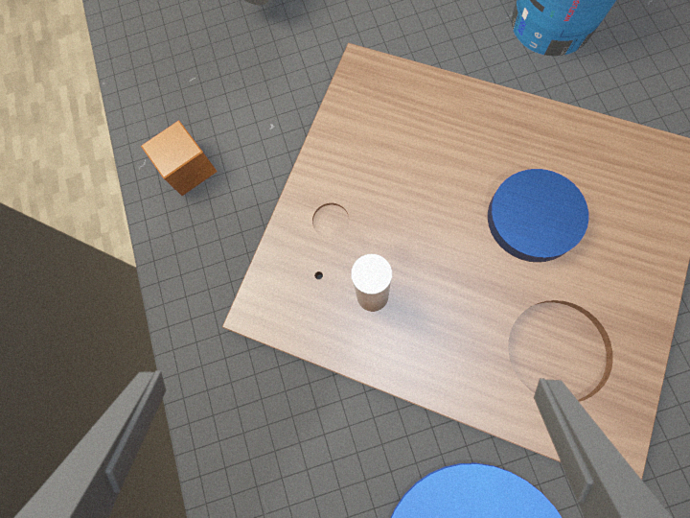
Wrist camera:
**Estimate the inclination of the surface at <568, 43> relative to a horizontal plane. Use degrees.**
87°

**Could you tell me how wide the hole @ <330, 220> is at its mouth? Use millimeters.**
21 mm

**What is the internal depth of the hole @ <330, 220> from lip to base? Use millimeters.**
3 mm

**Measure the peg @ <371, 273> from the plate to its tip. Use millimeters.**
52 mm

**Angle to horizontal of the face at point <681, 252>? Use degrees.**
0°

